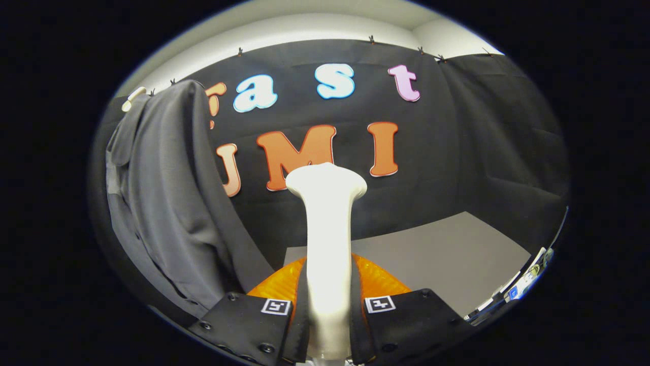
Can you tell how far the white steamer @ (327, 239) is from the camera?
A) 0.028 metres
B) 0.125 metres
C) 0.060 metres
B)
Can you tell how far point (355, 139) is from the camera?
A) 0.495 metres
B) 0.296 metres
C) 0.829 metres
C)
Can you tell how far point (388, 296) is from the camera?
A) 0.046 metres
B) 0.068 metres
B)
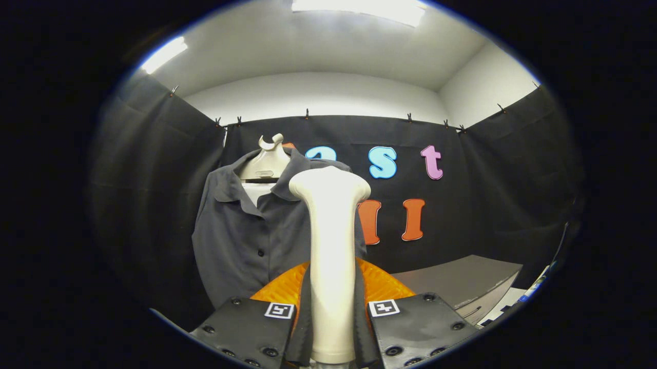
Can you tell how far point (332, 263) is from the camera?
A) 0.110 metres
B) 0.064 metres
A)
Can you tell how far point (420, 264) is from the camera?
A) 1.047 metres
B) 0.485 metres
A)
Can you tell how far point (373, 199) is from the camera?
A) 0.594 metres
B) 1.110 metres
B)
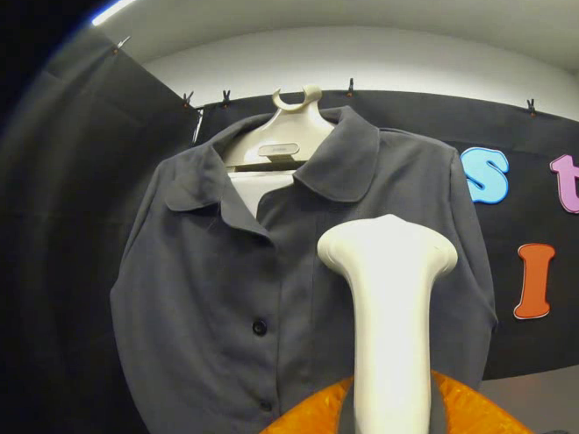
Can you tell how far the garment steamer @ (390, 352) is from the camera?
A) 0.260 metres
B) 0.105 metres
C) 0.409 metres
D) 0.165 metres
B)
Can you tell how far the dark grey shirt @ (219, 298) is from the camera?
A) 0.281 metres
B) 0.182 metres
C) 0.118 metres
D) 0.434 metres
A)
Can you tell how far point (505, 351) is from the camera?
A) 0.727 metres
B) 0.392 metres
A)
